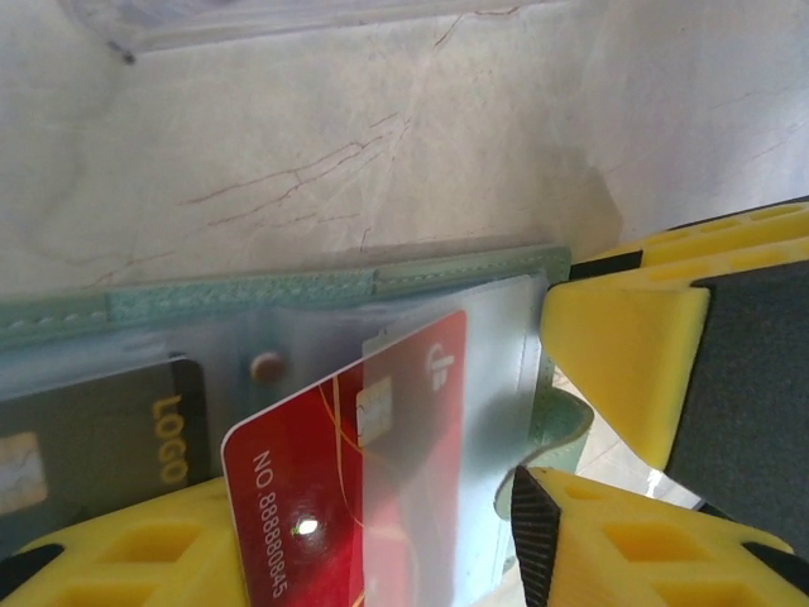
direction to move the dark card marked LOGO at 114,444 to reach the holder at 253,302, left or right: right
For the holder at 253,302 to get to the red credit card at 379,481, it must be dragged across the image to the right.
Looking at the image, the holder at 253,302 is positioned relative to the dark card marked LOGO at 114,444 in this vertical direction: up.
